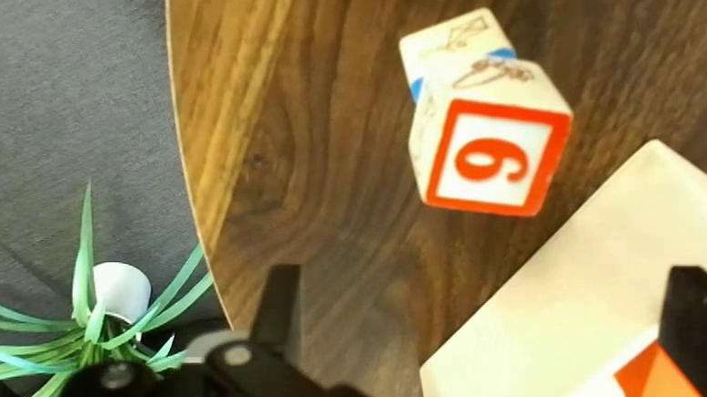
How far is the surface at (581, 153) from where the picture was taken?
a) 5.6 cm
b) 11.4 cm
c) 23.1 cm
c) 23.1 cm
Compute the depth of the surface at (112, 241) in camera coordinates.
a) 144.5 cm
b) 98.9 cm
b) 98.9 cm
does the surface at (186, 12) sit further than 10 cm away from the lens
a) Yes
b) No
a) Yes
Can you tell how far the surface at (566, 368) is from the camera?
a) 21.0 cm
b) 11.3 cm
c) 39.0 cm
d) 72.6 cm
a) 21.0 cm
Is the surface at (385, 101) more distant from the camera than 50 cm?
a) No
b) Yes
a) No
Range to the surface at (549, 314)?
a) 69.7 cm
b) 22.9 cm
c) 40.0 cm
b) 22.9 cm
